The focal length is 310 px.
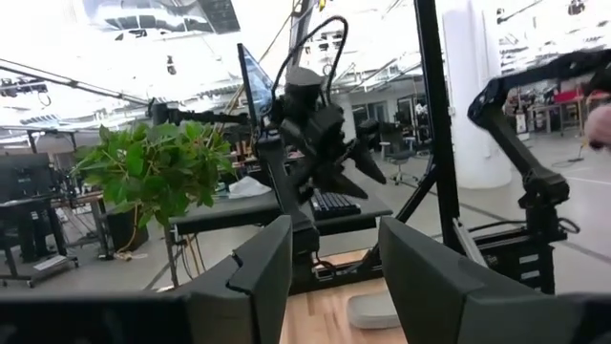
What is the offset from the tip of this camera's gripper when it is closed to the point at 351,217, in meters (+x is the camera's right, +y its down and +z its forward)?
(0.135, 0.122, 0.923)

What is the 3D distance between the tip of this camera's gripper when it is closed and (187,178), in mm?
459

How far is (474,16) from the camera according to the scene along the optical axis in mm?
3440

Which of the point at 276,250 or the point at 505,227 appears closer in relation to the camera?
the point at 276,250

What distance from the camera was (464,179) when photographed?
389.8 cm

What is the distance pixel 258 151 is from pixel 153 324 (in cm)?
74.5

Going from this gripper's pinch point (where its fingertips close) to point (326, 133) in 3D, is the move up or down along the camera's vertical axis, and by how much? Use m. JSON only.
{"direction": "up", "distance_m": 0.079}

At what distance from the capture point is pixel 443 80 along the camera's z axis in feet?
2.190

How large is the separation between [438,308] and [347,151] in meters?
0.418

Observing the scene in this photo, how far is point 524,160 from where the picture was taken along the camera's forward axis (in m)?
0.737

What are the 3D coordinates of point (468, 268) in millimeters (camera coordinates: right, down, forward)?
(35, 20, 67)

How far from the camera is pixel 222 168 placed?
55.9cm

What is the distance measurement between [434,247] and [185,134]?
525mm

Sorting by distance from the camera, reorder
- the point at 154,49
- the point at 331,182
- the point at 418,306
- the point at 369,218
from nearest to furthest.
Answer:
the point at 418,306
the point at 331,182
the point at 369,218
the point at 154,49

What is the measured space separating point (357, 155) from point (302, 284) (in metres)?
0.377

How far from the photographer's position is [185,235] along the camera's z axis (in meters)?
1.106

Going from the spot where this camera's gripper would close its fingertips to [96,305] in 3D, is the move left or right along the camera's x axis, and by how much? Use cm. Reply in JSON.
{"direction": "left", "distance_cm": 3.4}

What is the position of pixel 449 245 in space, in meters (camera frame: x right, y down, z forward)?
(0.332, 0.165, 0.727)

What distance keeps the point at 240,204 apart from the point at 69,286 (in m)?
3.222

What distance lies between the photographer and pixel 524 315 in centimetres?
4.4

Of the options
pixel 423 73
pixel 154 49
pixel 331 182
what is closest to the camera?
pixel 331 182

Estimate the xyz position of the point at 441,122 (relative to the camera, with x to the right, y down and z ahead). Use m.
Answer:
(0.295, -0.115, 0.683)

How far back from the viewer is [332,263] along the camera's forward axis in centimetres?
80.1

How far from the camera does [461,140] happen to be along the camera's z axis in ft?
12.418

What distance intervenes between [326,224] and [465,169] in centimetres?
343.8

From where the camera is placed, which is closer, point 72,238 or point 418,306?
point 418,306

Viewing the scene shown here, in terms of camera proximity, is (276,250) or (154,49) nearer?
(276,250)
